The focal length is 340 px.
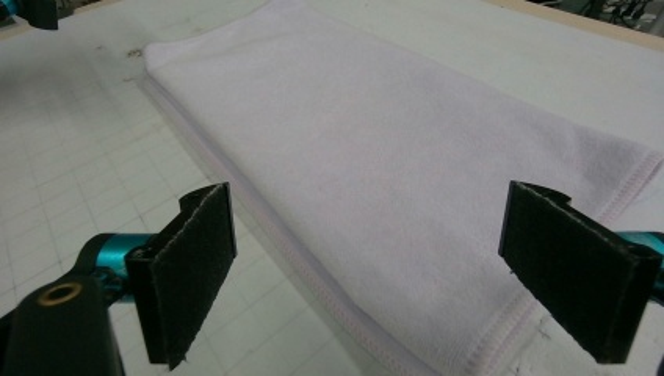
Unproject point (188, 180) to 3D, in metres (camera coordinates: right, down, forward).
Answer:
(-0.095, -0.004, 0.227)

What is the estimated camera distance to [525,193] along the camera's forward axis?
0.09 metres

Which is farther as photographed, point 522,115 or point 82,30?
point 82,30

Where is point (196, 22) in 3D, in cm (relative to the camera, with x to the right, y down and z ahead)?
(-15.9, -19.4, 39.8)

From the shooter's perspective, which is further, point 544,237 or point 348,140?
point 348,140

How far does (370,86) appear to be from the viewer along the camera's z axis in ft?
0.93

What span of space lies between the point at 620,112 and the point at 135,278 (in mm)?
309

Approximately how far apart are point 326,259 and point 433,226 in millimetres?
62

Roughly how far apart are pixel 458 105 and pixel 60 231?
11.09 inches

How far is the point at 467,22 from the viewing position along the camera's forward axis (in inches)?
13.67

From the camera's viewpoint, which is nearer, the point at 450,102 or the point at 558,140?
the point at 558,140

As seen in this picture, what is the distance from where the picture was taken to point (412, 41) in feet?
1.08

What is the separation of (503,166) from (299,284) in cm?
14.6

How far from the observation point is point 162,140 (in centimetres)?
25.7

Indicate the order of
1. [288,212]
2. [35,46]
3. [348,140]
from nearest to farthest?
[288,212], [348,140], [35,46]

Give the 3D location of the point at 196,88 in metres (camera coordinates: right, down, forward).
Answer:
(-0.120, -0.088, 0.303)

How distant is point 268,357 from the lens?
5.96 inches

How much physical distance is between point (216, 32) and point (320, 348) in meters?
0.35

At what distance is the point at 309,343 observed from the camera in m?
0.15

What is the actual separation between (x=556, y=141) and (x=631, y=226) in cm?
6.9

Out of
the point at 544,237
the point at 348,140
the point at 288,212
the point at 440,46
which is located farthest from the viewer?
the point at 440,46

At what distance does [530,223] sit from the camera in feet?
0.29

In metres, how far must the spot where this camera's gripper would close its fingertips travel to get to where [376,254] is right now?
0.08

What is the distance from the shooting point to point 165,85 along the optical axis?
0.31 m

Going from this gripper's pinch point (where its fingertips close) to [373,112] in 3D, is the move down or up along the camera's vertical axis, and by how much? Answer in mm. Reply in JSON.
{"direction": "up", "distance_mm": 64}

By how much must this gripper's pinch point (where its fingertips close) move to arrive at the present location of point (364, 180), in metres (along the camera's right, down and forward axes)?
(0.012, -0.011, 0.103)

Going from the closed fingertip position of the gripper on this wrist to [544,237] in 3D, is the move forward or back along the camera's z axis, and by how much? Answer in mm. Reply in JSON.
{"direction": "back", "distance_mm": 28}
